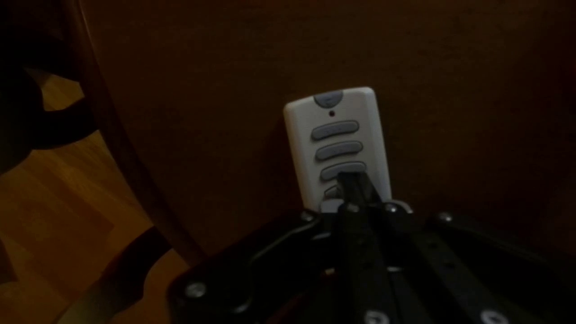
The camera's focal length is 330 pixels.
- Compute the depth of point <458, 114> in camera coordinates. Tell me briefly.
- The z-distance from the camera to point <458, 114> is 7.7 inches.
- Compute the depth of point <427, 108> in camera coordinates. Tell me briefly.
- The z-distance from the camera to point <427, 108> is 7.7 inches.
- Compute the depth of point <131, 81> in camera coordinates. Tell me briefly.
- The z-distance from the camera to point <131, 81> is 7.5 inches.
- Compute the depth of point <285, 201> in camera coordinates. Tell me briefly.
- The z-distance from the camera to point <285, 201> is 8.1 inches.
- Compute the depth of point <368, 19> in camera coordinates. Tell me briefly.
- The z-distance from the camera to point <368, 19> is 7.3 inches.
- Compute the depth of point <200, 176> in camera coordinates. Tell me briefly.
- The z-distance from the camera to point <200, 176> is 8.0 inches.
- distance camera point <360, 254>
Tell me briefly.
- From where the picture was taken, point <360, 254> is about 3.7 inches away.
